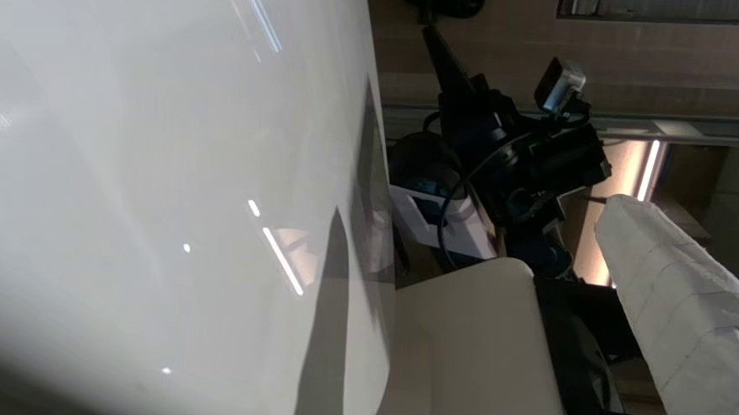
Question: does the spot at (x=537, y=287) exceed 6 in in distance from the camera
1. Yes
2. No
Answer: 1

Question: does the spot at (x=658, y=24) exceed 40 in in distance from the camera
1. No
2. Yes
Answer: 2

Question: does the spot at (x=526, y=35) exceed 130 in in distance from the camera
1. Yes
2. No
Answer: 2

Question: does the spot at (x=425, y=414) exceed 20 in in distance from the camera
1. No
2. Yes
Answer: 1

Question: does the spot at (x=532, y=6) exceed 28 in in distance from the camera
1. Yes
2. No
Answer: 1

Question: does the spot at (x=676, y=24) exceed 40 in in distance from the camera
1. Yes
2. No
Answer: 1

